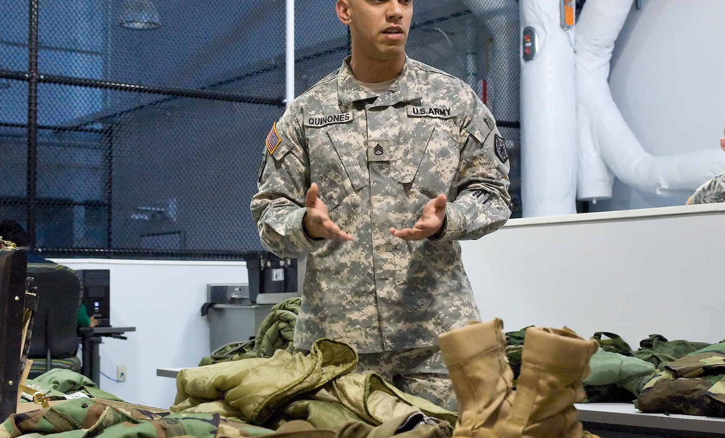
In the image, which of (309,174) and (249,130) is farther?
(249,130)

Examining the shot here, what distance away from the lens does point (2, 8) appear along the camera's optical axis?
6749 millimetres

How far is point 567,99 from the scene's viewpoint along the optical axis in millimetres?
6471

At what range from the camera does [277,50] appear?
6756mm

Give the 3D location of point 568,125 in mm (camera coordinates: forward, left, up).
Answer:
(6440, -1400, 635)

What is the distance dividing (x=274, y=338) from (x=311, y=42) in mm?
4209

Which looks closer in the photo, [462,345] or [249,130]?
[462,345]

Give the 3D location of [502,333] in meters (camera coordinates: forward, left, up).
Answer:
(1.10, -0.16, -0.13)

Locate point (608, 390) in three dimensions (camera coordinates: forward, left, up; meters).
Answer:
(2.58, -0.68, -0.47)

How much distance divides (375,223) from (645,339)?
155 centimetres

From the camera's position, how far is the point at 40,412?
150 cm

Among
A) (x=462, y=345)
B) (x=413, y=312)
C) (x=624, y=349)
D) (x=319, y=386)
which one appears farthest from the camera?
(x=624, y=349)

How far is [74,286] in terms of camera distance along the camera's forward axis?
4538 mm

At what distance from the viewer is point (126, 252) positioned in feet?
18.0

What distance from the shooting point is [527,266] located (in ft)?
12.5

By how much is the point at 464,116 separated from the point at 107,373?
3804mm

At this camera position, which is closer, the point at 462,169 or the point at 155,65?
the point at 462,169

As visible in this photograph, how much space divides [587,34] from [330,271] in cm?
499

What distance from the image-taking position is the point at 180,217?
6611 mm

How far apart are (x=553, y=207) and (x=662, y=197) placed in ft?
2.67

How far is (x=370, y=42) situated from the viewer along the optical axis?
2.07 meters

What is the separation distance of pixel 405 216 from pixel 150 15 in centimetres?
431

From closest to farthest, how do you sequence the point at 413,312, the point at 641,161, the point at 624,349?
the point at 413,312, the point at 624,349, the point at 641,161
